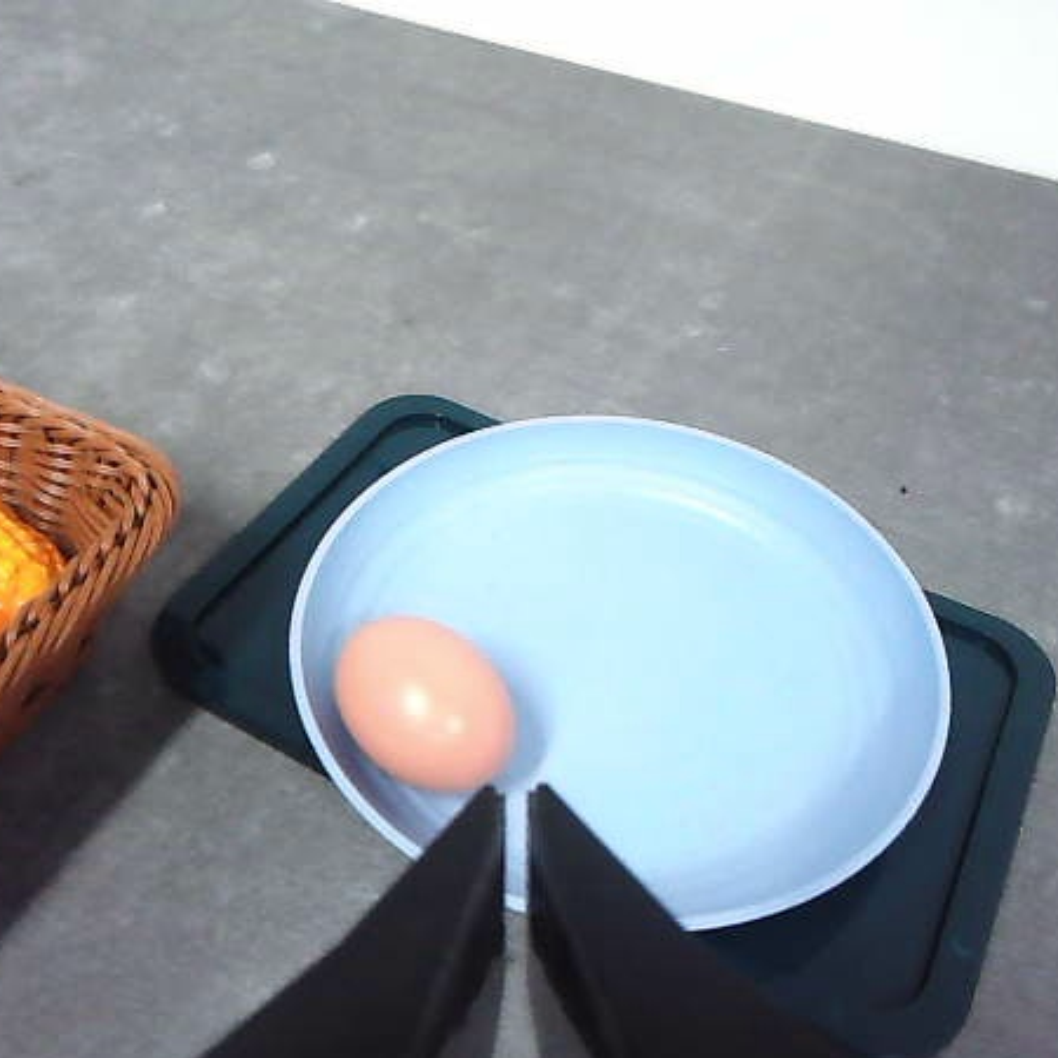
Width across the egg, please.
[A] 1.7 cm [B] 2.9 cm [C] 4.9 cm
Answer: [C]
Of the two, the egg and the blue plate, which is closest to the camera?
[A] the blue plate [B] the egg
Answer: [B]
